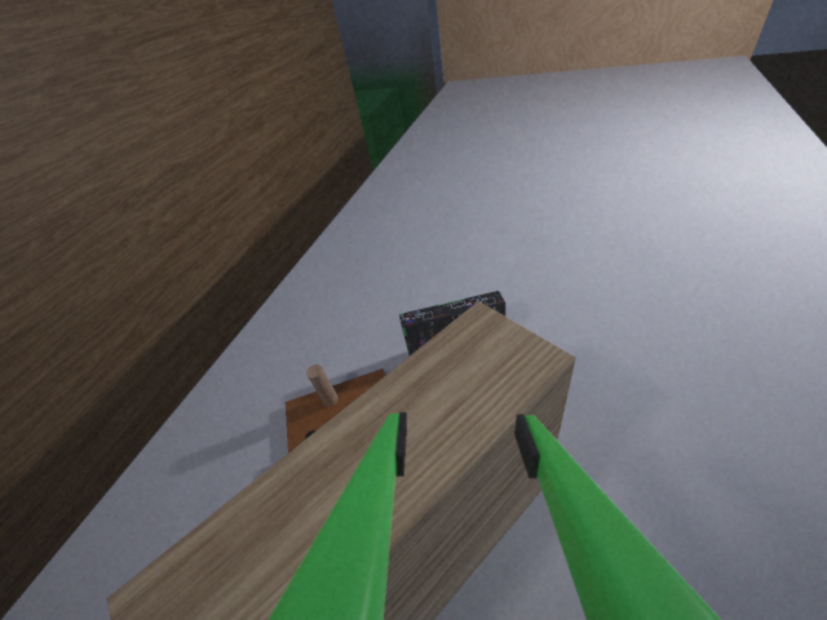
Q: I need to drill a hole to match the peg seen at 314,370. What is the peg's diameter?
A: 1.4 cm
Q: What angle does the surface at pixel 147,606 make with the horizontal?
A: 0 degrees
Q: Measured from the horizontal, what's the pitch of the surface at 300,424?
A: 0 degrees
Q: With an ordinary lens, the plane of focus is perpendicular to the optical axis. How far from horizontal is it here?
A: 46 degrees
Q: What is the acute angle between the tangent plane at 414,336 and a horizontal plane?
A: 90 degrees
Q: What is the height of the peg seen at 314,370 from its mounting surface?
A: 4.7 cm
